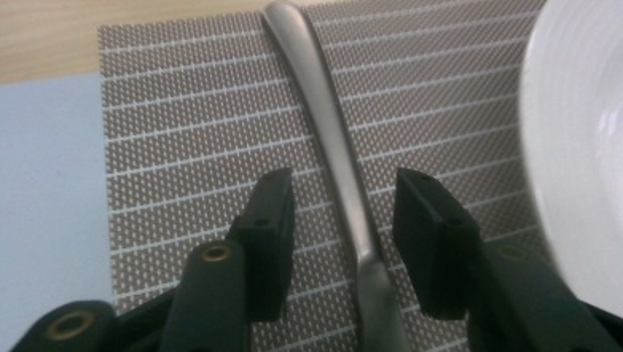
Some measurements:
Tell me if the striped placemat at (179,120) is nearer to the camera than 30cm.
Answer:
Yes.
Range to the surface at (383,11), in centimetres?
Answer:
14.6
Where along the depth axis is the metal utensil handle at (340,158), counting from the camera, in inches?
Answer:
4.6
